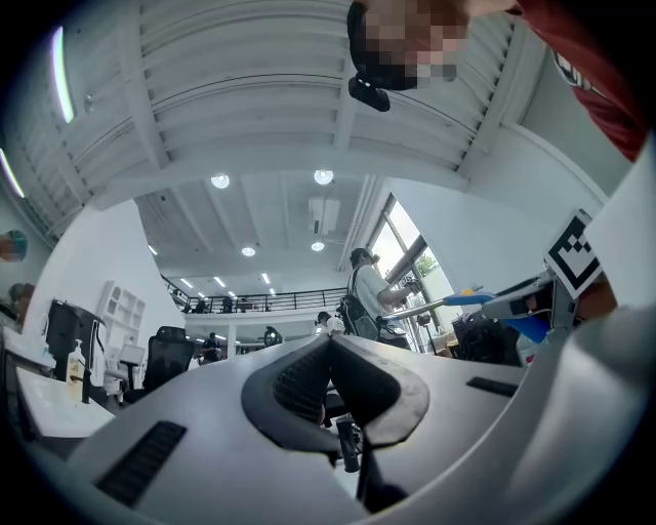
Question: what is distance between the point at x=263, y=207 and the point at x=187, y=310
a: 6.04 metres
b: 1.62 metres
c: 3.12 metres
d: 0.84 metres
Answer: a

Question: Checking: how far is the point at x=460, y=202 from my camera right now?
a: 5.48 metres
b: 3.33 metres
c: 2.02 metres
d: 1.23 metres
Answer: c

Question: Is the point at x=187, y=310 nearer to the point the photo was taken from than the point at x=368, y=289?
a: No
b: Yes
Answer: a

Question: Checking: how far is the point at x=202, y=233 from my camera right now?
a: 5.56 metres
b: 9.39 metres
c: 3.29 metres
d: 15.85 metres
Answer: a

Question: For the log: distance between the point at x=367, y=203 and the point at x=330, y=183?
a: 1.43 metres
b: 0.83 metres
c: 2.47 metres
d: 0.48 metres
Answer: a

